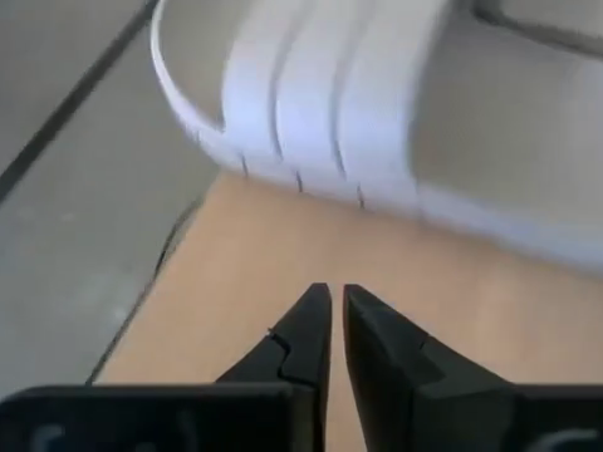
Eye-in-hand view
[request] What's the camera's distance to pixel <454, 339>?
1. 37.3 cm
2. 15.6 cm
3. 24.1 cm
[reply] 2. 15.6 cm
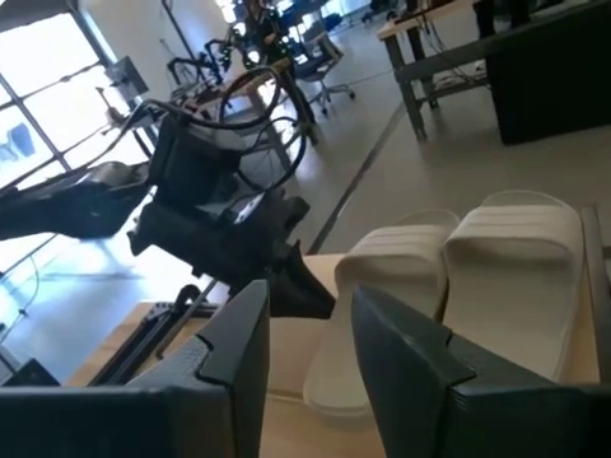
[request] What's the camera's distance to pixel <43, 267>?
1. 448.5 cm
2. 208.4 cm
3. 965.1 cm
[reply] 1. 448.5 cm
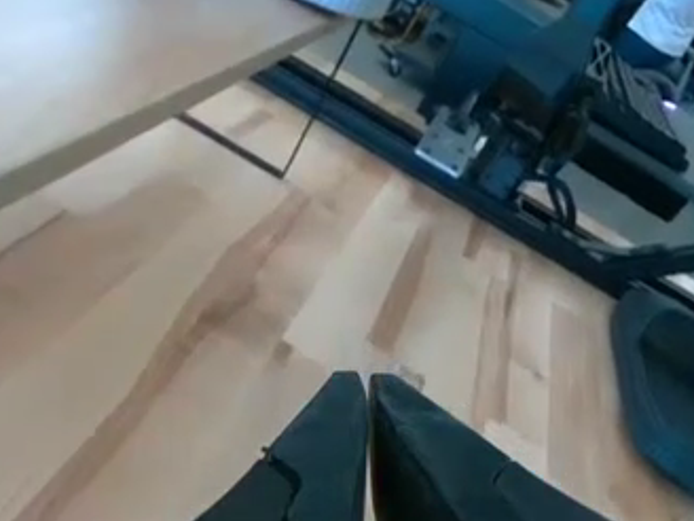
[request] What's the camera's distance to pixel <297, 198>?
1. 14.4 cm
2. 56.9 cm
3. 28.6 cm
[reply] 2. 56.9 cm
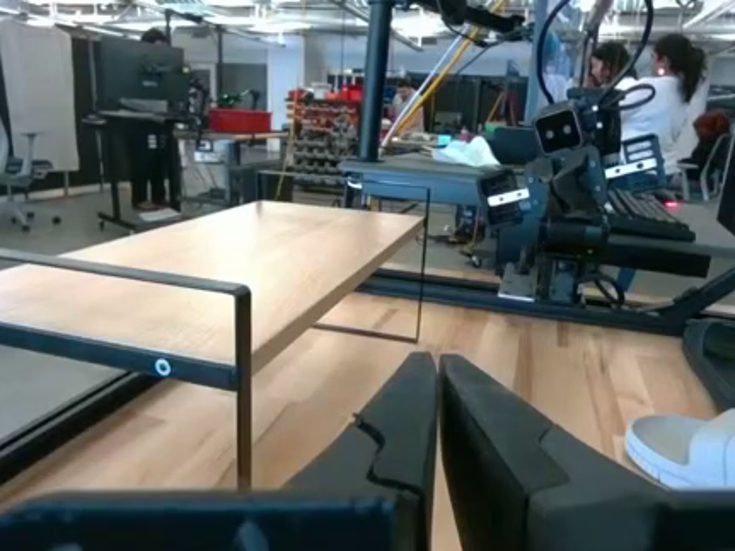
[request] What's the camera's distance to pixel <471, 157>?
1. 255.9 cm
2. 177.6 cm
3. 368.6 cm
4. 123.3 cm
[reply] 4. 123.3 cm
